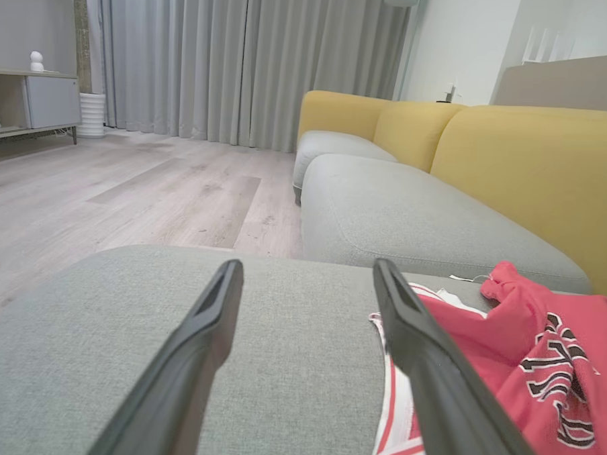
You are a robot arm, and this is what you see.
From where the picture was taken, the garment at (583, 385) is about 0.23 m away.
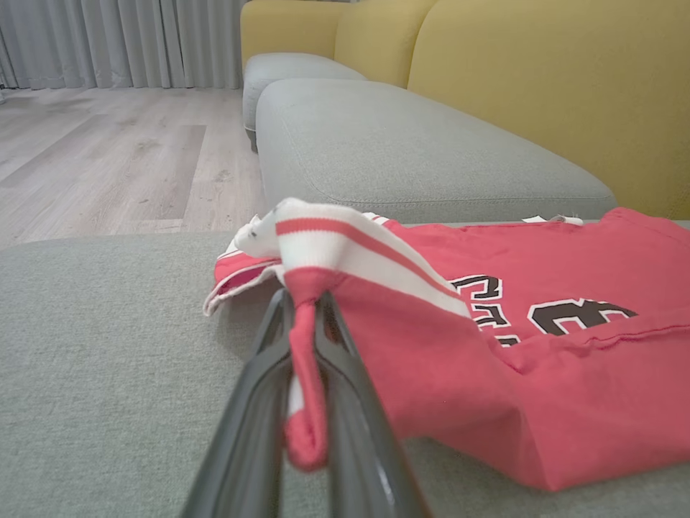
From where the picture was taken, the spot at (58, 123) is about 1.88 m away.
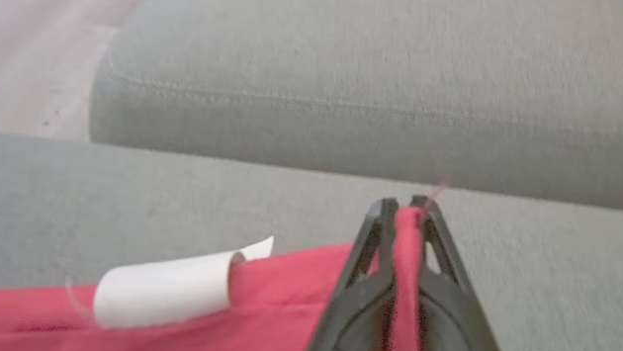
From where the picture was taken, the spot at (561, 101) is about 0.38 m away.
